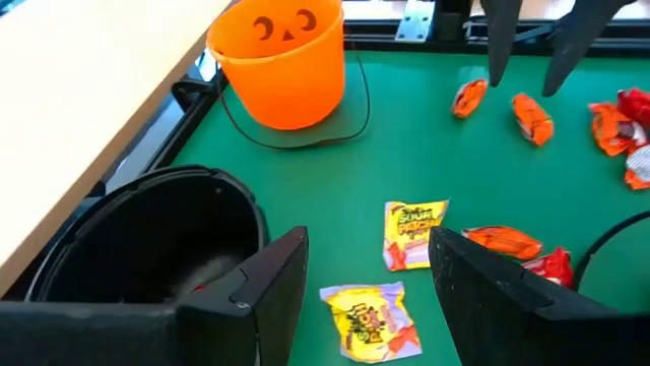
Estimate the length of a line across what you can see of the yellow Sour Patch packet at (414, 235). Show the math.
Actual size ≈ 6.9 cm
Opposite edges: (414, 267), (416, 203)
Apparent size = √((416 − 414)² + (267 − 203)²) = 64 px
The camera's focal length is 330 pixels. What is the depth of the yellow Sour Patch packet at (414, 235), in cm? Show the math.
Distance = focal length × actual size / apparent size = 330 × 6.9 / 64 = 35.6 cm
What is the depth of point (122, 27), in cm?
73.1
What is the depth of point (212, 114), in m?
0.530
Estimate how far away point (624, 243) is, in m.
0.314
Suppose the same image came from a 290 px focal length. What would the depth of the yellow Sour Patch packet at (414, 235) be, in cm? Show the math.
Distance = focal length × actual size / apparent size = 290 × 6.9 / 64 = 31.3 cm
